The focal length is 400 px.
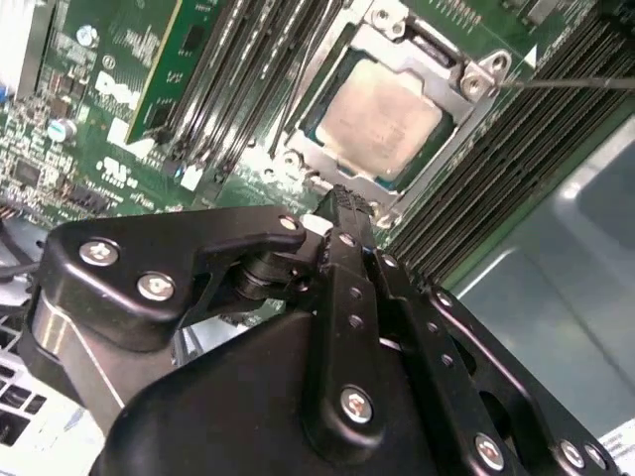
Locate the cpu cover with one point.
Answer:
(429, 61)

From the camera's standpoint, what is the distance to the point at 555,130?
171mm

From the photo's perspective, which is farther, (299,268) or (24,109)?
(24,109)

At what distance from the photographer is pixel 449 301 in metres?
0.120

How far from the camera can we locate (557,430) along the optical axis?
0.084 m

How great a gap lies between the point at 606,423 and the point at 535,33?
14.3 centimetres

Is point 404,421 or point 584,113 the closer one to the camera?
point 404,421

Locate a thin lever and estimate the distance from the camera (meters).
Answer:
(575, 83), 0.160 meters

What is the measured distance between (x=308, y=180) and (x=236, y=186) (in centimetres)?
3.6

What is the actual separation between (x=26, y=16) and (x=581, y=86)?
0.223 metres

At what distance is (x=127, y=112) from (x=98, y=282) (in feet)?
0.456

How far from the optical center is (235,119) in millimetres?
174

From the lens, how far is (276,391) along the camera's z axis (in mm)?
65

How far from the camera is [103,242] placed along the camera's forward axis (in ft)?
0.236

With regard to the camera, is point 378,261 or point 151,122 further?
point 151,122

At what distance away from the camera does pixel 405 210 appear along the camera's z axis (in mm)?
193

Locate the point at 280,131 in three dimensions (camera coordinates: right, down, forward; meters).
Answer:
(-0.015, -0.044, 0.166)

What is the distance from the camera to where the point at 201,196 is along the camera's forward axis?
19.7cm

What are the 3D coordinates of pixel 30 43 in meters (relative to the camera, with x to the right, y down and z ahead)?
(-0.114, -0.077, 0.155)
